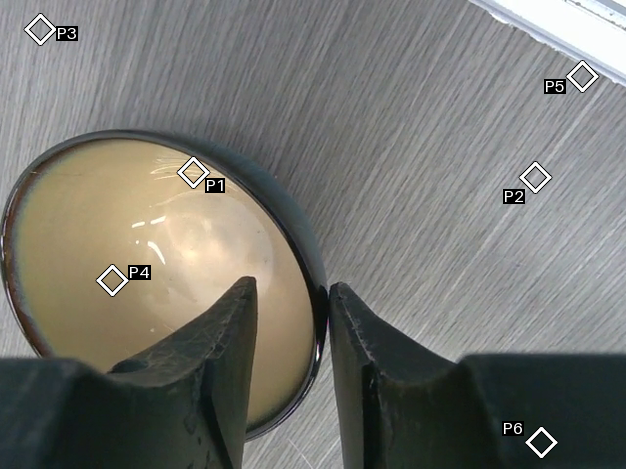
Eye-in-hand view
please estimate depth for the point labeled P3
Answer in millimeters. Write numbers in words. one hundred ninety-one millimetres
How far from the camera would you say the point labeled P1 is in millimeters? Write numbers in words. one hundred sixty-seven millimetres
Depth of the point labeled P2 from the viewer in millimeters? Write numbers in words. one hundred seventy-three millimetres
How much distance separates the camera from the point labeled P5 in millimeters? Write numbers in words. one hundred fifty-eight millimetres
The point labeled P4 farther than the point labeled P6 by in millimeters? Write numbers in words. one hundred forty-nine millimetres
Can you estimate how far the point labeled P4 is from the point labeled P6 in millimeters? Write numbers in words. one hundred eighty-one millimetres
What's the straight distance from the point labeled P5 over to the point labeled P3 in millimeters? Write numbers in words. two hundred thirty-one millimetres
